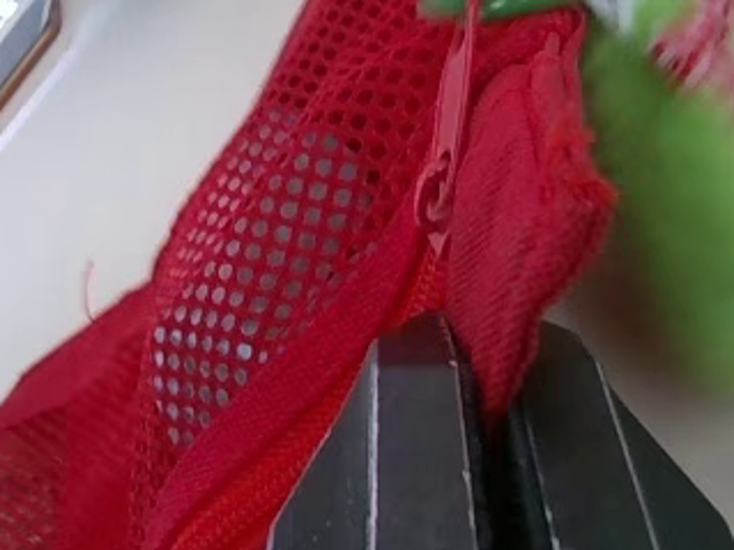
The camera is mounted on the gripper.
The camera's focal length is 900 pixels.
Find the distance between the spot at pixel (x=327, y=77) and the camera. Report lengths in inches. Tell me briefly.
It's about 6.6 inches away.

What's the front-to-back distance from the spot at pixel (x=182, y=422) to the spot at pixel (x=14, y=86), relative to the camera (inches)? Tell me briefly.
Something like 13.8 inches.

how far away is the spot at pixel (x=698, y=49) from the camera in this shot
Report lengths in inches. Tell me briefly.
About 4.8 inches from the camera.

How far into the scene is the spot at pixel (x=592, y=452), counting from the camera (inches)? Tell me briefly.
Around 2.6 inches.

Estimate the camera's range to the spot at pixel (x=661, y=523). Report lengths in inches. Tell me briefly.
The spot at pixel (x=661, y=523) sits about 2.5 inches away.

Checking: how far is the spot at pixel (x=463, y=141) from my camera right now (inches)? Tell me briefly.
Depth: 4.1 inches.

How far from the spot at pixel (x=592, y=452) is the spot at pixel (x=463, y=141) (inches)? Tell me briefly.
Looks like 1.9 inches.

